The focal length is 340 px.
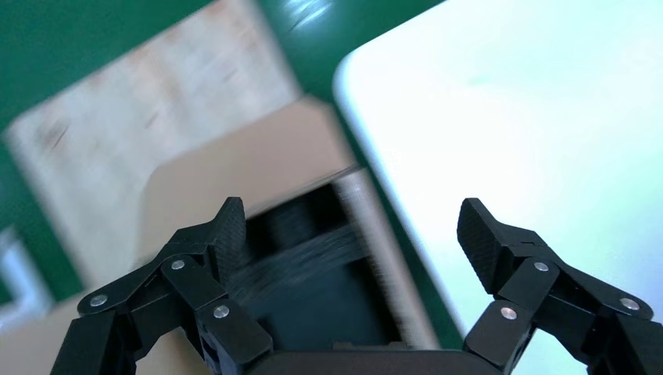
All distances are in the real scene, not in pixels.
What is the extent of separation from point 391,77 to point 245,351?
33.2 centimetres

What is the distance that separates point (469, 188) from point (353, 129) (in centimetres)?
14.6

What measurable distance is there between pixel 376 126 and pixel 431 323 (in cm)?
24.6

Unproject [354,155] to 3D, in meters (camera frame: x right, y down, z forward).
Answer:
(0.024, -0.040, 0.372)

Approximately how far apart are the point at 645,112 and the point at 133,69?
55.2 centimetres

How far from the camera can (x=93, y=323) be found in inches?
3.32

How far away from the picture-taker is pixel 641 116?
36.7 centimetres

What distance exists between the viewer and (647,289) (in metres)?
0.404

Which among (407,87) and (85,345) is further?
(407,87)

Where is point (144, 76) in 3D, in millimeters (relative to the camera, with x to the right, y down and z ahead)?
(-199, -122, 357)

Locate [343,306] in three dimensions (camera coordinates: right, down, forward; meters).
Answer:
(0.014, 0.140, 0.412)

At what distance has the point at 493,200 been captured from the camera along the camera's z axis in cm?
38.1

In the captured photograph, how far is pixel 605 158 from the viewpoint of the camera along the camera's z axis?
37.5 centimetres

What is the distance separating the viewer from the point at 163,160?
371 mm

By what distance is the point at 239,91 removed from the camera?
0.360 m

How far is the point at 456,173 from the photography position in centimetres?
37.5

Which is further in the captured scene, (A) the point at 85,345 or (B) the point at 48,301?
(B) the point at 48,301

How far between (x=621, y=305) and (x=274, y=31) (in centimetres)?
35.4

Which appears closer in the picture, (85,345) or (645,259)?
(85,345)

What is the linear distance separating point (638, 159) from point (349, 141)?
1.059 feet

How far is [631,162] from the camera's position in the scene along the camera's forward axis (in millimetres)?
376
